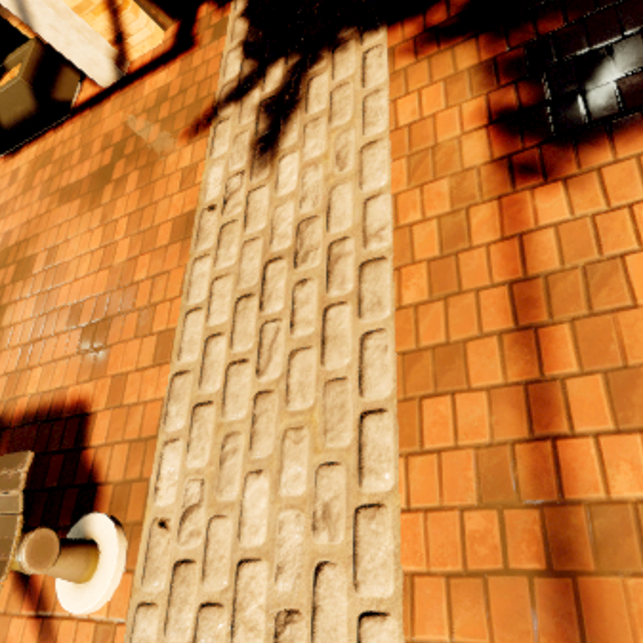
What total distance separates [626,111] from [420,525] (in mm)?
1717

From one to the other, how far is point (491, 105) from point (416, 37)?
749 mm

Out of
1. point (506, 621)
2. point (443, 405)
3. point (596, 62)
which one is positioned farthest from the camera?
point (596, 62)

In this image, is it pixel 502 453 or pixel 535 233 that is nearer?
pixel 502 453

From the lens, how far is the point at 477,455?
2.14 meters

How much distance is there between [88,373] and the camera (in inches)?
140

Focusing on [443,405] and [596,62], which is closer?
[443,405]

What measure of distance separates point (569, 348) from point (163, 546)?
1.86 m

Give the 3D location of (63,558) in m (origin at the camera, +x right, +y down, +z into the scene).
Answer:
(-1.13, 1.02, 2.72)

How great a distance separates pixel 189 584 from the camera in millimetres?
2559

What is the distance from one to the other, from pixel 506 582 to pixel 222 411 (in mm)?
1399

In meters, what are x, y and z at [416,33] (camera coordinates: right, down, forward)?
(0.50, -1.54, 3.14)

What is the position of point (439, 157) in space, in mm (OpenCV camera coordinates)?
(531, -753, 2730)

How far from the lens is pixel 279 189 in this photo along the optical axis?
322cm

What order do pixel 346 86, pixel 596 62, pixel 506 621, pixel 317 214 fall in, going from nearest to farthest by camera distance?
pixel 506 621
pixel 596 62
pixel 317 214
pixel 346 86

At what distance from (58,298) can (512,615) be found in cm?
337

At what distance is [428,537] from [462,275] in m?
0.97

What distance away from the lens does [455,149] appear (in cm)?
270

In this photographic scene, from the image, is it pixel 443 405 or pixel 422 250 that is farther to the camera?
pixel 422 250

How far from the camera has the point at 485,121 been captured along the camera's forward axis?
2662 millimetres

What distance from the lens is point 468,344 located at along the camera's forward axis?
231 cm

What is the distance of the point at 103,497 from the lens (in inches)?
121

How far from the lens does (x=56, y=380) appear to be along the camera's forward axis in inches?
146
